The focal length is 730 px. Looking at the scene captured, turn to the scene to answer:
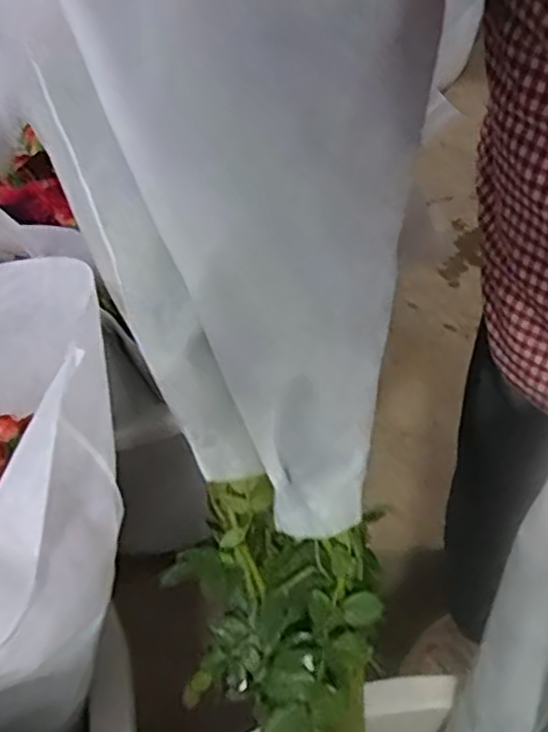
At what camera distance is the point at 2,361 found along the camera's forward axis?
0.43 meters

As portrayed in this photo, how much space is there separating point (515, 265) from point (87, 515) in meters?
0.38

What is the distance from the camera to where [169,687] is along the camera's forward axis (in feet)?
3.57

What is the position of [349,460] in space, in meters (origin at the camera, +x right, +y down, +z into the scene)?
(0.046, 0.056, 0.435)

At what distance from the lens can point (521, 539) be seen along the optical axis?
0.46m

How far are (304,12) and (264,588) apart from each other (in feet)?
1.19

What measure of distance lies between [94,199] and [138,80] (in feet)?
0.41

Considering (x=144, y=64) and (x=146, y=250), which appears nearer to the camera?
(x=144, y=64)

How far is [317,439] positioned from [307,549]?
0.09 m

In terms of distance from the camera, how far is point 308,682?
1.452 feet

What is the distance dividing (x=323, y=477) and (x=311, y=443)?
0.03 m

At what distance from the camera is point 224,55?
28.8 cm

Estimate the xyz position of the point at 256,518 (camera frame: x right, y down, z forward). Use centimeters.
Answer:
(-1.0, 9.9, 47.9)

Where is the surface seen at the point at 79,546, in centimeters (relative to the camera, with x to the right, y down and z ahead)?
(-9.6, 9.0, 37.1)

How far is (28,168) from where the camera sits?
63.4cm

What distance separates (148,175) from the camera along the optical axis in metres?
0.34

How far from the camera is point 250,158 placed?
30.3 cm

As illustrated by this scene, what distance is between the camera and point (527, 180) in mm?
514

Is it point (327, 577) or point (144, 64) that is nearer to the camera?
point (144, 64)

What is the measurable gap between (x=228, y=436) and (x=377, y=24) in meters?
0.27
